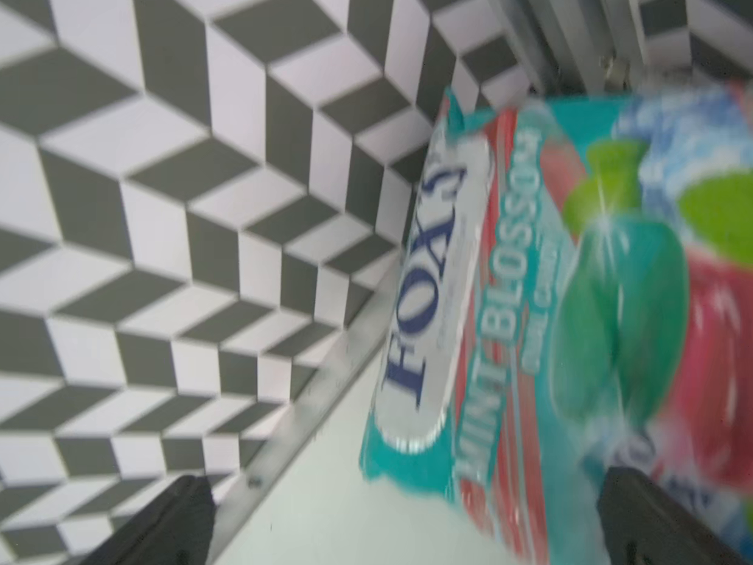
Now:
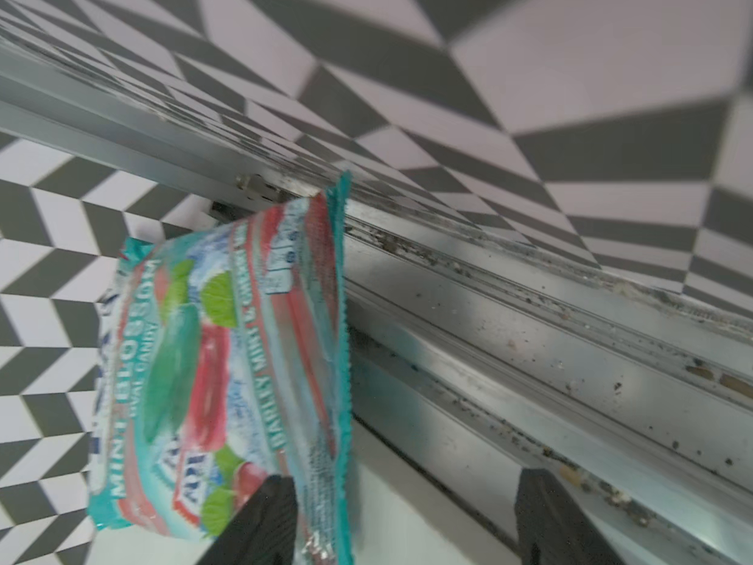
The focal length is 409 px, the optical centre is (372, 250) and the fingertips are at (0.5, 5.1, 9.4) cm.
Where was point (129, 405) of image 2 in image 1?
[521, 352]
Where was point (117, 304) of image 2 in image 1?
[470, 184]
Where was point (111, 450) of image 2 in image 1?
[465, 403]
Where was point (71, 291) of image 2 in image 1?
[371, 142]
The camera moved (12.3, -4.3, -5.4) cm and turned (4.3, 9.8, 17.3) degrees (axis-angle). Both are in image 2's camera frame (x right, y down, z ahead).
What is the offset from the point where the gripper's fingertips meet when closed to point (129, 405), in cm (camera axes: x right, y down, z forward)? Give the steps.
In image 1: (521, 352)
Lens distortion: small
With the camera's turn undone = (521, 352) rotated by (-4.3, -9.8, -17.3) degrees = (475, 341)
Disparity in x = 475 − 129 = 346 px
Pixels from centre = 475 − 372 = 103 px
Depth = (focal length × move right − pixels from centre × move ahead) ÷ disparity = (409 × 12.3 − 103 × (-5.4)) ÷ 346 = (5030.7 − (-556.2)) ÷ 346 = 5586.9 ÷ 346 = 16.1 cm
Right of the camera ≈ -9.6 cm
Down from the camera ≈ 5.8 cm
Offset = (right, down, depth) − fingertips = (-9.6, 5.8, 16.1) − (0.5, 5.1, 9.4) = (-10.1, 0.7, 6.7) cm
Would closing now pinch that exact spot? no
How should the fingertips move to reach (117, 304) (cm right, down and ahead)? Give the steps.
In image 1: (470, 184)
Lens distortion: small
With the camera's turn undone = (470, 184) rotated by (-4.3, -9.8, -17.3) degrees = (380, 201)
Disparity in x = 380 − 117 = 263 px
Pixels from centre = 380 − 372 = 8 px
Depth = (focal length × move right − pixels from centre × move ahead) ÷ disparity = (409 × 12.3 − 8 × (-5.4)) ÷ 263 = (5030.7 − (-43.2)) ÷ 263 = 5073.9 ÷ 263 = 19.3 cm
Right of the camera ≈ -12.1 cm
Down from the camera ≈ 2.4 cm
Offset = (right, down, depth) − fingertips = (-12.1, 2.4, 19.3) − (0.5, 5.1, 9.4) = (-12.6, -2.7, 9.9) cm
Would closing now pinch that exact spot? no
